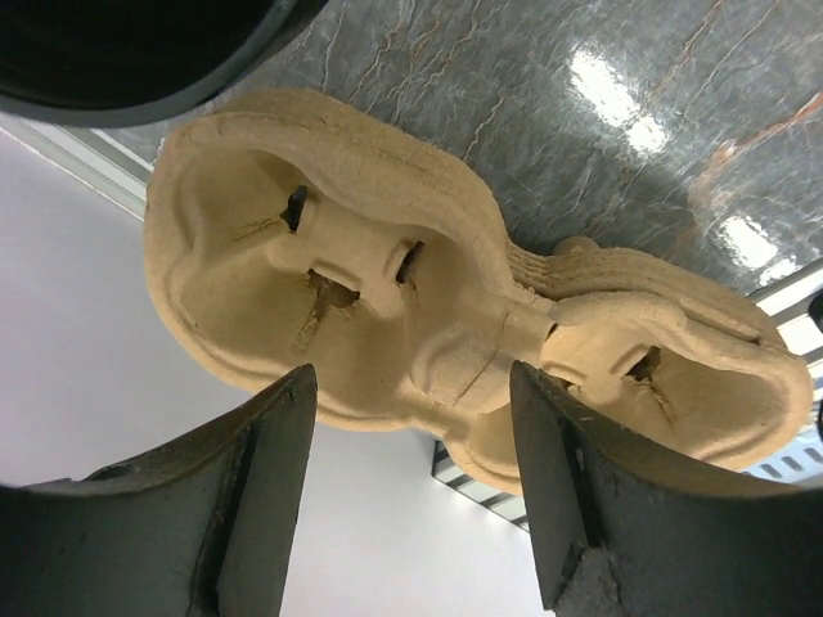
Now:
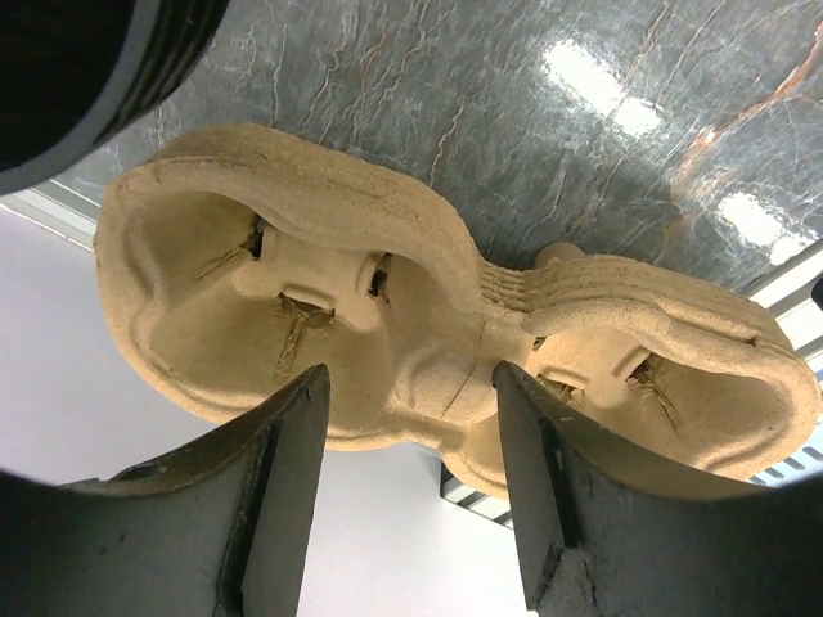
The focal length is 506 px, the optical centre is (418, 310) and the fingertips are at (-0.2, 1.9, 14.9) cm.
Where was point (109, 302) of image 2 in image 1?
[151, 248]
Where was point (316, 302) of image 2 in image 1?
[344, 282]
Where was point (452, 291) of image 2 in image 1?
[486, 271]
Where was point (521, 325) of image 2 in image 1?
[548, 313]
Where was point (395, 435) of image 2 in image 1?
[403, 420]
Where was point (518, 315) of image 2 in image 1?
[547, 302]
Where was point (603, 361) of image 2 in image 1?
[602, 359]
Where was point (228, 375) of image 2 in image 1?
[249, 340]
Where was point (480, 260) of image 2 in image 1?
[509, 243]
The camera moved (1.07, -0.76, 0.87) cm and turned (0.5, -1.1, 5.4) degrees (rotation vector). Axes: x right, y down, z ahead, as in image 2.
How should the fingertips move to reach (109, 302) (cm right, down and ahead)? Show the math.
Same point in image 1: (151, 248)
Lens distortion: small
Without the rotation = (151, 248) rotated by (-0.5, 1.1, -5.4) degrees = (159, 278)
Shift in x = 159 − 109 = 50 px
Pixels from centre = 159 − 418 = -259 px
Depth = (focal length × move right − pixels from centre × move ahead) ÷ shift = (506 × 1.07 − (-259) × 0.87) ÷ 50 = (541.42 − (-225.33)) ÷ 50 = 766.75 ÷ 50 = 15.3 cm
Right of the camera ≈ -9.5 cm
Down from the camera ≈ -0.2 cm
From the fingertips = (right, down, depth) − fingertips = (-9.5, -0.2, 15.3) − (-0.2, 1.9, 14.9) = (-9.3, -2.1, 0.4) cm
Between the fingers? no
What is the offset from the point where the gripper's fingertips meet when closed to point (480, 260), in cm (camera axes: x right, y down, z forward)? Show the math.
Same point in image 1: (509, 243)
Lens distortion: small
Without the rotation = (509, 243) rotated by (-0.5, 1.1, -5.4) degrees = (512, 239)
Shift in x = 512 − 480 = 32 px
Pixels from centre = 512 − 418 = 94 px
Depth = (focal length × move right − pixels from centre × move ahead) ÷ shift = (506 × 1.07 − 94 × 0.87) ÷ 32 = (541.42 − 81.78) ÷ 32 = 459.64 ÷ 32 = 14.4 cm
Right of the camera = (x − centre x) × depth ÷ focal length = (480 − 418) × 14.4 ÷ 506 = 1.8 cm
Down from the camera = (y − centre y) × depth ÷ focal length = (260 − 310) × 14.4 ÷ 506 = -1.4 cm
From the fingertips = (right, down, depth) − fingertips = (1.8, -1.4, 14.4) − (-0.2, 1.9, 14.9) = (2.0, -3.3, -0.5) cm
Between the fingers? no
